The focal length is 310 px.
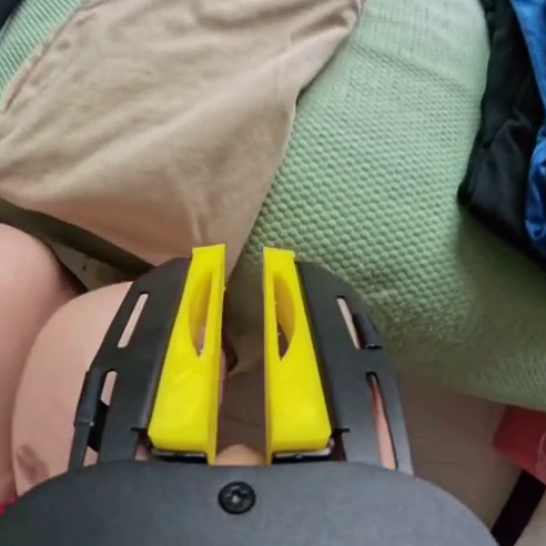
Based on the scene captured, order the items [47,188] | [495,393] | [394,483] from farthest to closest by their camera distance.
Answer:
[495,393]
[47,188]
[394,483]

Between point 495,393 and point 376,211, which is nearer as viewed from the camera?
point 376,211

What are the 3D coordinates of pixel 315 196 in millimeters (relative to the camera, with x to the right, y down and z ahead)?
(35, -61, 243)

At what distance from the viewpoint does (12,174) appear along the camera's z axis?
22.5cm

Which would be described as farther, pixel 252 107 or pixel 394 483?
pixel 252 107

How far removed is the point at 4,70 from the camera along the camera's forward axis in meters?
0.235

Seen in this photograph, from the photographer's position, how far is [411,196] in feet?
0.821

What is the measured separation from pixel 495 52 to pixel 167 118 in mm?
365

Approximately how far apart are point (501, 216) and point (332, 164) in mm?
150

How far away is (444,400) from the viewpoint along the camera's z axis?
2.727 ft

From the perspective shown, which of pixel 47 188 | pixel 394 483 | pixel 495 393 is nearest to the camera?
pixel 394 483

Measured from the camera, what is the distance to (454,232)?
25.5 centimetres

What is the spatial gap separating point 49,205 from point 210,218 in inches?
5.98

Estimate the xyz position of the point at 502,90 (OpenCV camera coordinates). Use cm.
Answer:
(24.1, -18.3, 23.8)

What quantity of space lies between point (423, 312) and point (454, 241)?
0.070 meters

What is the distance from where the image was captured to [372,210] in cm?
24.5

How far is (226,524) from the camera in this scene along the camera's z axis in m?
0.042

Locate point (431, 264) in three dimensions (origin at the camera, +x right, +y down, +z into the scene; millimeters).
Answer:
(139, -7, 254)

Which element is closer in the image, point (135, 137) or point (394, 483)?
point (394, 483)

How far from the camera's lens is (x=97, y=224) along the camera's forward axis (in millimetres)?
249

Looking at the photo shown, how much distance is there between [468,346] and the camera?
27.8 centimetres

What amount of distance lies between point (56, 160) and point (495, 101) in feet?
1.420
